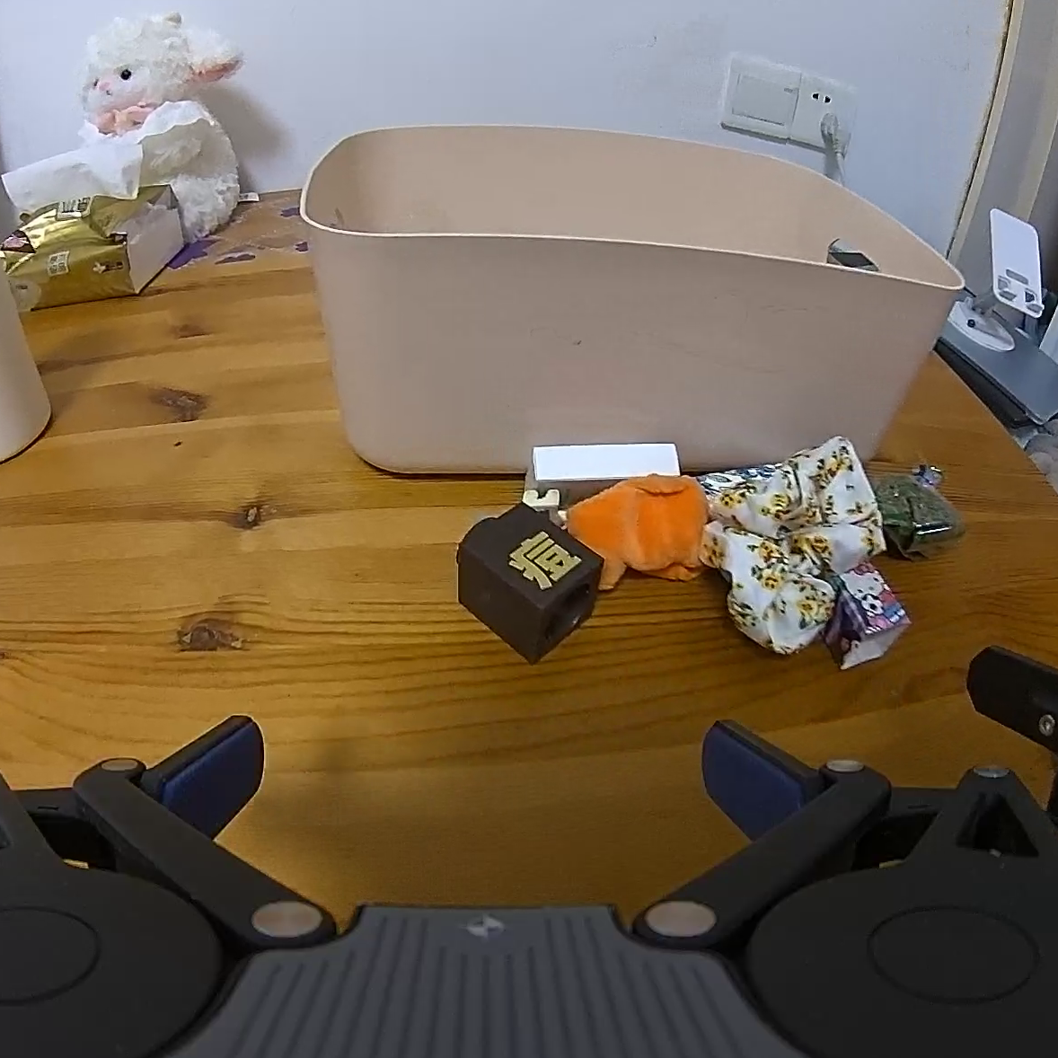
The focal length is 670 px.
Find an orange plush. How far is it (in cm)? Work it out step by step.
Pixel: (641, 524)
Endpoints: (630, 478), (643, 574)
Size in pixels = √((643 − 630)² + (574 − 478)²) = 97 px
Physical size ≈ 3.5 cm
Distance from the camera = focal length × physical size ÷ size in pixels = 670 × 3.5 ÷ 97 = 24.2 cm
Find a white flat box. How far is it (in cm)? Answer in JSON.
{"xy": [605, 463], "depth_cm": 25.8}
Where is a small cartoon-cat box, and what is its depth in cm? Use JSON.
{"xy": [868, 616], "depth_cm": 21.8}
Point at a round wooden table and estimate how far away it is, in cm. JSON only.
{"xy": [125, 562], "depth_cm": 25.5}
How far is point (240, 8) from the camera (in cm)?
44.1
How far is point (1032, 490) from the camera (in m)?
0.317
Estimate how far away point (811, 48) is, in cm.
50.6
